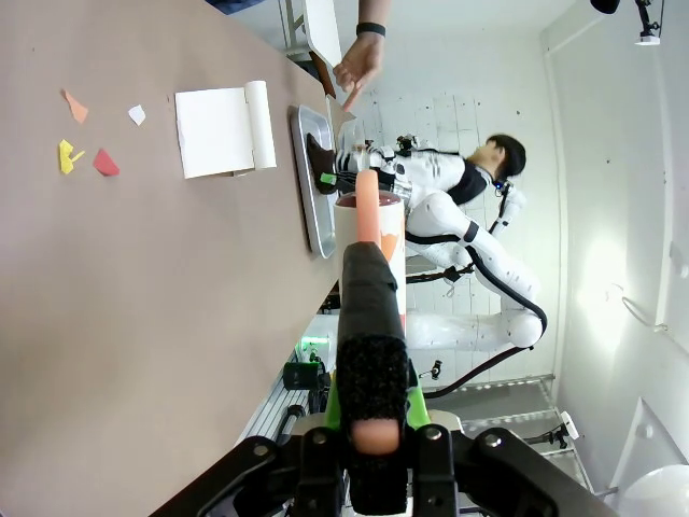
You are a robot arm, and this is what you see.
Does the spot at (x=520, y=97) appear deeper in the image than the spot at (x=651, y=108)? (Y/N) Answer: Y.
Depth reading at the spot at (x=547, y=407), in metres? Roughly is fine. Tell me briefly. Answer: 3.6 metres.
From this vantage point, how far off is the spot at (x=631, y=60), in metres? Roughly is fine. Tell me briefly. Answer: It's roughly 1.8 metres from the lens.
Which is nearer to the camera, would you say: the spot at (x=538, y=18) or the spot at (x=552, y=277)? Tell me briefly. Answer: Closer: the spot at (x=538, y=18)
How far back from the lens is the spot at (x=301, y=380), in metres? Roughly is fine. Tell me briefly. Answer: Around 1.0 metres.
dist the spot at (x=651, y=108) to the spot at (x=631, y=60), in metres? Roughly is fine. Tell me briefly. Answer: Best guess: 0.4 metres.
